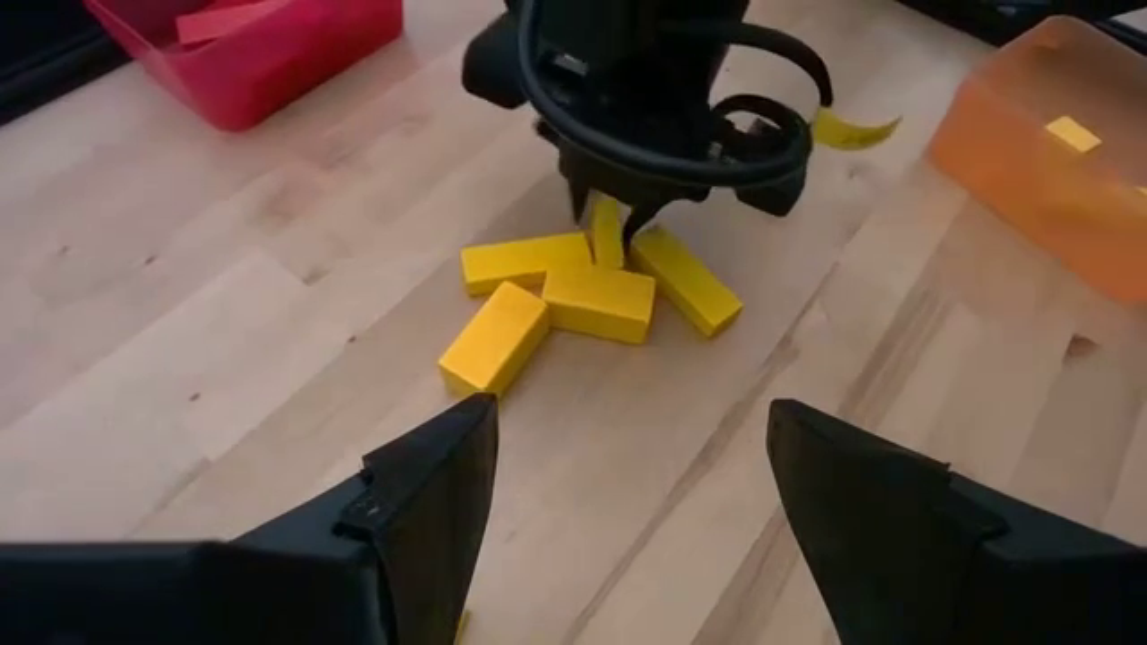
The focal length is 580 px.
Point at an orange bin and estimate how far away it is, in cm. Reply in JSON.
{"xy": [1042, 137], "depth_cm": 35.4}
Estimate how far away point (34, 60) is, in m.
0.39
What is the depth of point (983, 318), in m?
0.36
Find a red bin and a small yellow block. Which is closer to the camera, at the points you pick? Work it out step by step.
Red bin: pixel (241, 74), depth ~ 37.0 cm
Small yellow block: pixel (599, 298), depth ~ 31.6 cm
Depths: 31.6 < 37.0
Closer to the camera: small yellow block
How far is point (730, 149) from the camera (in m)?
0.27
